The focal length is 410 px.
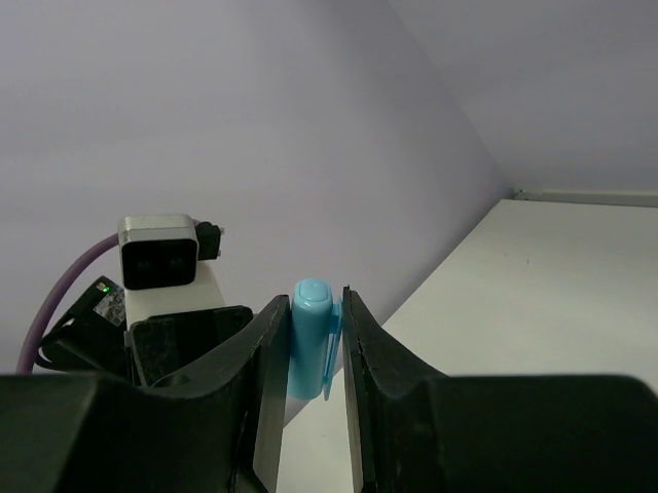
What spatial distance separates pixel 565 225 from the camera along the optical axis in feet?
2.129

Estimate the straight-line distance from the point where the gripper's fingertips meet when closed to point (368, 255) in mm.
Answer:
619

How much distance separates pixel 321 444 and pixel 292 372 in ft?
1.855

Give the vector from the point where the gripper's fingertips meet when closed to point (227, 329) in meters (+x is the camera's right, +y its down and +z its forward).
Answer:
(-0.056, 0.028, 0.090)

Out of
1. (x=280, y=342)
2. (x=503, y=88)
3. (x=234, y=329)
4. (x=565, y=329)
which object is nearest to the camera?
(x=280, y=342)

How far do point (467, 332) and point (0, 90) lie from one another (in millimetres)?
737

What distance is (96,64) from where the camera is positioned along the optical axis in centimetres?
57.2

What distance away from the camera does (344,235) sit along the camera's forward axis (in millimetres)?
743

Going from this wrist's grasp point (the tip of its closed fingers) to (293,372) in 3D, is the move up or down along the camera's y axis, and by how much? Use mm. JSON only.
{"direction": "down", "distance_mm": 25}

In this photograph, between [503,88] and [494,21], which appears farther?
[503,88]

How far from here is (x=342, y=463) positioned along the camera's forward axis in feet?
1.913

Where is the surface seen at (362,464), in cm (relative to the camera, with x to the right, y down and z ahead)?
(0.5, 3.6, 6.8)

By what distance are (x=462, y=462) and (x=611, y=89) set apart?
2.080ft

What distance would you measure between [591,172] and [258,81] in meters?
0.550

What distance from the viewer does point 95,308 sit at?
281 millimetres

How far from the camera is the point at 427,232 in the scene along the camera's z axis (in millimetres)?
797

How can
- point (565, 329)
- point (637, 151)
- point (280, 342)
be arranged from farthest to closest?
point (637, 151) > point (565, 329) > point (280, 342)

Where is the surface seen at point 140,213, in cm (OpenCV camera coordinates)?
(-29.4, -5.6, 62.3)

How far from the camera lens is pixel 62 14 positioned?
0.552 m

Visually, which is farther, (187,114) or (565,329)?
(187,114)

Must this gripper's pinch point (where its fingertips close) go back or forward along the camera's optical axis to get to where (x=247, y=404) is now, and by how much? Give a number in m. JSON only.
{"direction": "back", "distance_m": 0.071}

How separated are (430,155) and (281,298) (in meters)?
0.696

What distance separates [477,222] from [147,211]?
618 millimetres

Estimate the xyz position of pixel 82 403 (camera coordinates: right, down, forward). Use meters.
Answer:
(-0.021, 0.013, 0.034)

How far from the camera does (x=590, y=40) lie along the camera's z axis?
19.16 inches

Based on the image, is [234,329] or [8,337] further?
[8,337]

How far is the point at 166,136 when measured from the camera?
620mm
